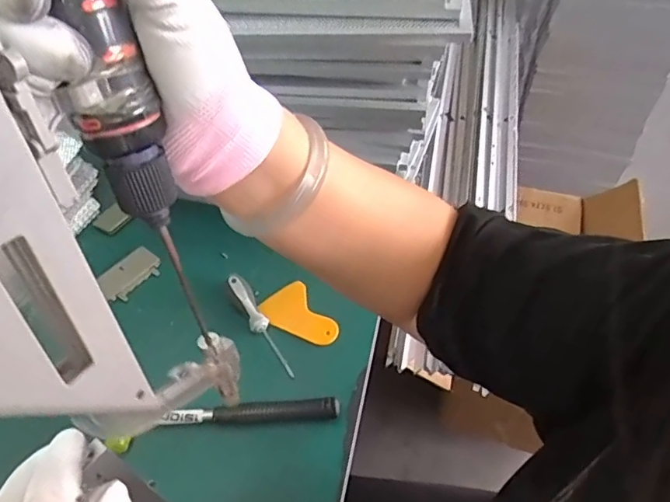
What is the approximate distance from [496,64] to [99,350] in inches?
49.52

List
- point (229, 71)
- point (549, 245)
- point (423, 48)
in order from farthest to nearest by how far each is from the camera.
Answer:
1. point (423, 48)
2. point (549, 245)
3. point (229, 71)

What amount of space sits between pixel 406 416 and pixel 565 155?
3.025 ft

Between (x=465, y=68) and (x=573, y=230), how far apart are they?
0.452 metres

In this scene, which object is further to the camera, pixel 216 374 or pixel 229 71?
pixel 216 374

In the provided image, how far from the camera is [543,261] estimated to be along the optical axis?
1.082 ft

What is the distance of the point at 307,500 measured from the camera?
0.539 m

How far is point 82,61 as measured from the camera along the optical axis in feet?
0.604

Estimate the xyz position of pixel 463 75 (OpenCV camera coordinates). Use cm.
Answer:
(28.4, -38.6, 116.4)

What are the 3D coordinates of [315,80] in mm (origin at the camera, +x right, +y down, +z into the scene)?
(-19, -171, 529)

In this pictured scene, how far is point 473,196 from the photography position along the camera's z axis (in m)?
1.030

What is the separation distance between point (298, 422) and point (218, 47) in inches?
16.68

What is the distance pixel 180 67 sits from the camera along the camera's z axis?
210 millimetres

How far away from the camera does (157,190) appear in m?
0.239

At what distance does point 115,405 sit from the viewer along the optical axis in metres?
0.234

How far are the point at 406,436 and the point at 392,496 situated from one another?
0.649m

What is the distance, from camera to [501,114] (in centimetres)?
111.9

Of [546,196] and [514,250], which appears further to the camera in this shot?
[546,196]

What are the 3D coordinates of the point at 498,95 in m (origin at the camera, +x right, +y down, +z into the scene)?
(0.358, -0.341, 1.154)

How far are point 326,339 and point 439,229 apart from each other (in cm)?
30.5

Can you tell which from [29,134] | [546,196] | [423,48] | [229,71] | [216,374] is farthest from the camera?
[546,196]

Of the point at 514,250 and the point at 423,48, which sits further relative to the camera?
the point at 423,48

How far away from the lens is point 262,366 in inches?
24.70
